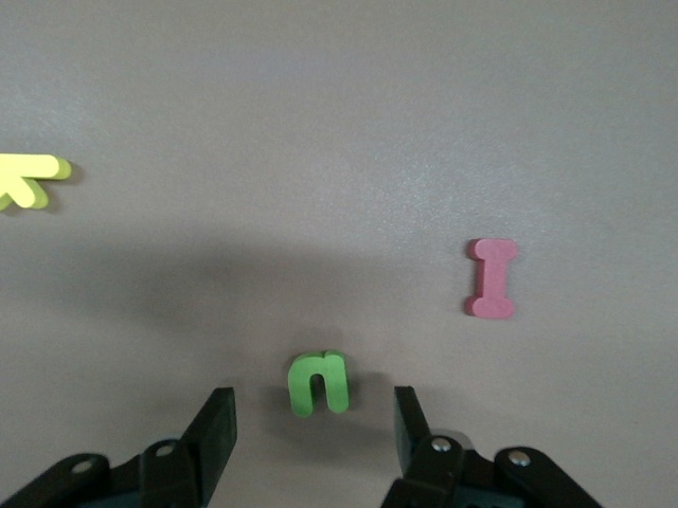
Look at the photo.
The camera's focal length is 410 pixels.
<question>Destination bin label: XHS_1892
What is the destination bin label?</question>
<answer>XHS_1892</answer>
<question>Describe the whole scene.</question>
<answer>Three colorful letter shapes are spread out on a plain gray surface: a yellow one partly cut off at the left edge, a green one near the bottom center and a pink one on the right. Two black gripper fingers reach in from the bottom, on either side of the green letter. Soft shadows fall across the surface.</answer>
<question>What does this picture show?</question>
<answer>A black gripper is positioned over a gray surface with yellow, green and pink letter shapes on it.</answer>
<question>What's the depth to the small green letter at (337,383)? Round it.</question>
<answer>6 inches</answer>
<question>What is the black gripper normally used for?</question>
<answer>Grasping and moving objects</answer>
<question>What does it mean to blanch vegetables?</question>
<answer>Boil briefly, then cool in ice water</answer>
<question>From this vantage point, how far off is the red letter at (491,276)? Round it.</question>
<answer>6 inches</answer>
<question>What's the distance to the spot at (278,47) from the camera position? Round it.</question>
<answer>6 inches</answer>
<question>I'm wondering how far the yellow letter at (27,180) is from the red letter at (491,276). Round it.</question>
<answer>7 inches</answer>
